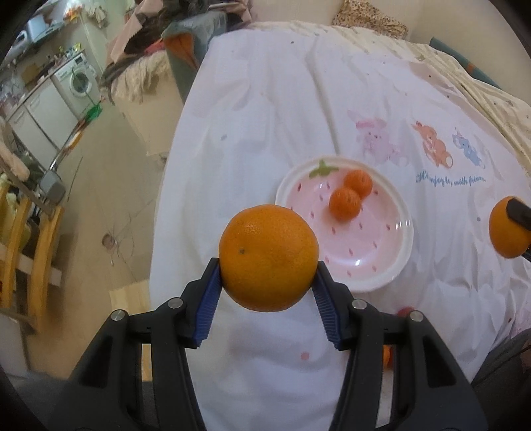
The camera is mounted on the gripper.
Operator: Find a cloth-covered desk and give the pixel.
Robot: column 265, row 116
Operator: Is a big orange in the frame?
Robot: Yep.
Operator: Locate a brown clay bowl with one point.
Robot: I'd need a view that shows the brown clay bowl, and this one doesn't.
